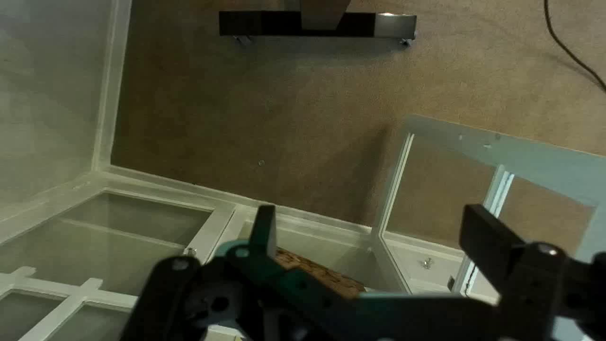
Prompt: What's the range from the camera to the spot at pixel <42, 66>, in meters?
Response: 0.907 meters.

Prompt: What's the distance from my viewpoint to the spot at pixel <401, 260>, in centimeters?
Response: 107.7 centimeters.

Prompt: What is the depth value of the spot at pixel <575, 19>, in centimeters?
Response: 117.9 centimeters.

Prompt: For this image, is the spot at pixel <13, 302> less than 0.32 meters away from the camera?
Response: No.

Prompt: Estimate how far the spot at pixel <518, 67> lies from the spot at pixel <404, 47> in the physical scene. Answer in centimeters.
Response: 40.7 centimeters.

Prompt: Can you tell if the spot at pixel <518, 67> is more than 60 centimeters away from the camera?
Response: Yes.

